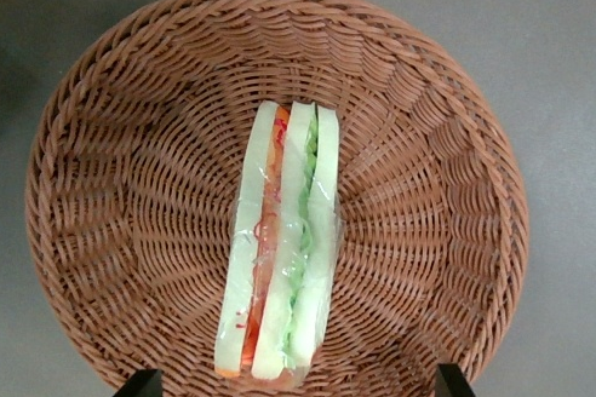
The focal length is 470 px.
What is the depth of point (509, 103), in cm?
29.6
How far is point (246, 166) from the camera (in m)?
0.247
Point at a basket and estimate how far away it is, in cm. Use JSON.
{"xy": [137, 155], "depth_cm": 30.2}
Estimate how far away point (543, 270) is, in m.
0.326
